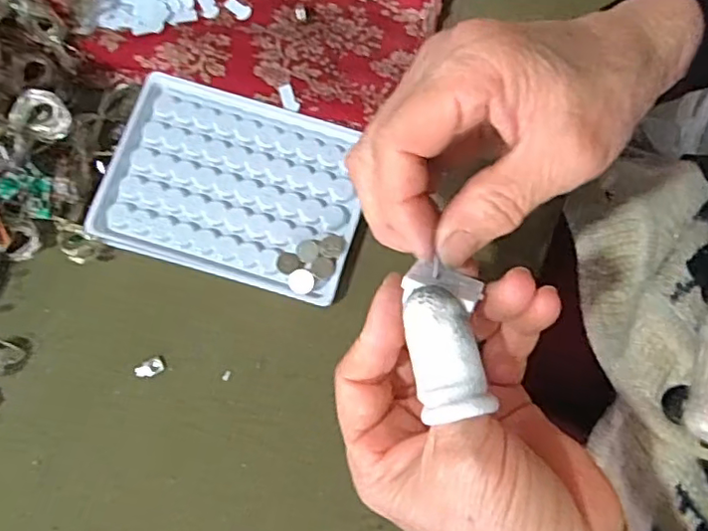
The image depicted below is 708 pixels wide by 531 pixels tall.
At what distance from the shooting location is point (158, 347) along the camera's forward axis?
0.301 m

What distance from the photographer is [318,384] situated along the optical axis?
295 millimetres

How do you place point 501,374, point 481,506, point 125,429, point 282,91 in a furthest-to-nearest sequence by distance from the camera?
point 282,91 → point 125,429 → point 501,374 → point 481,506

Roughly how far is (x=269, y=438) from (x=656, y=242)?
251 mm

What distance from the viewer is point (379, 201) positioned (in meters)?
0.215

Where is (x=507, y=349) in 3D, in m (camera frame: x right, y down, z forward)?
(0.060, 0.033, 0.235)

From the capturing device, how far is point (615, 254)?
35.9cm

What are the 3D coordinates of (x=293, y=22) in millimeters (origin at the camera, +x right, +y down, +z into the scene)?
(-35, -141, 345)

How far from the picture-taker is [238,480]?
282mm

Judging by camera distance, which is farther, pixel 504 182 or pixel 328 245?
pixel 328 245

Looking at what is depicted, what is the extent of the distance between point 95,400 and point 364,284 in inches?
5.73

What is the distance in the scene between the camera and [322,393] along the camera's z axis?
29.4cm

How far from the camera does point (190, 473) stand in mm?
283

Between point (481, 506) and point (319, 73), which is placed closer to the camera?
point (481, 506)

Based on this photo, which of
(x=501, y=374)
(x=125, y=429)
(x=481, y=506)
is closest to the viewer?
(x=481, y=506)

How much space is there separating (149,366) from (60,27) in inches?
7.70

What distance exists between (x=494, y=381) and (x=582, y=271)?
0.145 meters

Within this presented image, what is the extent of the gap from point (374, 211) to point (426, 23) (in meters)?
0.169

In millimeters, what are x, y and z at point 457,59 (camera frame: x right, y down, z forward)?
(33, -66, 191)

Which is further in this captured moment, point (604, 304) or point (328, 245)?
point (604, 304)

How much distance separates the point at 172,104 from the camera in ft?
1.050

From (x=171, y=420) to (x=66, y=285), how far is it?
0.093 meters

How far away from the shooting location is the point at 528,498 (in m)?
0.187
